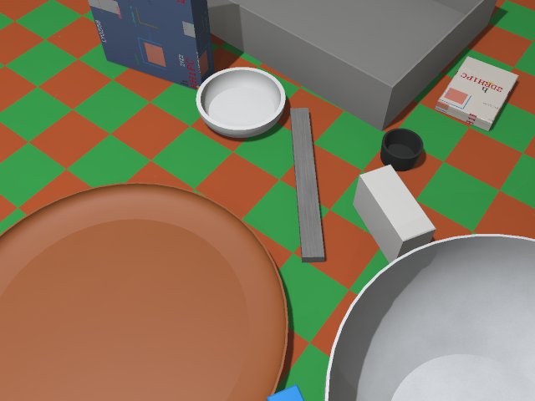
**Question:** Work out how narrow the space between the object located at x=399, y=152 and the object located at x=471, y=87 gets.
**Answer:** 2.1 inches.

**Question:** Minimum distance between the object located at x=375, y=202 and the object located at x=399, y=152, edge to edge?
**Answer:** 1.1 inches.

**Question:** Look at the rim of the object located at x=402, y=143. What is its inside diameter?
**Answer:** 1.2 inches.

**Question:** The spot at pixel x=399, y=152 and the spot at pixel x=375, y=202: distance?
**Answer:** 3.6 inches.

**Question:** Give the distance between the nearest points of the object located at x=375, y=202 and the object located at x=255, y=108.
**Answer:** 3.8 inches.

